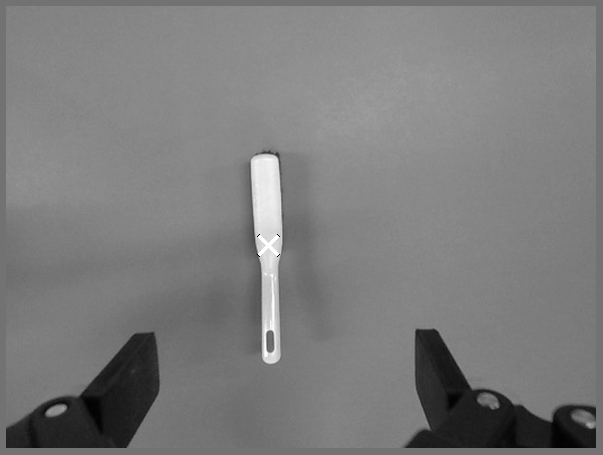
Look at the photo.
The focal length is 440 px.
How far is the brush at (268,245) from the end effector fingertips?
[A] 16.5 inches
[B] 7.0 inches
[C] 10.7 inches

A

